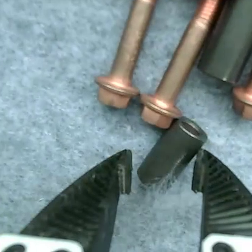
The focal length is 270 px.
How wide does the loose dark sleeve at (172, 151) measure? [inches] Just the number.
0.6
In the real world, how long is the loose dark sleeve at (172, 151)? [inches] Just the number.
1.4
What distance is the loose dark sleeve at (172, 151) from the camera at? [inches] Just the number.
4.5
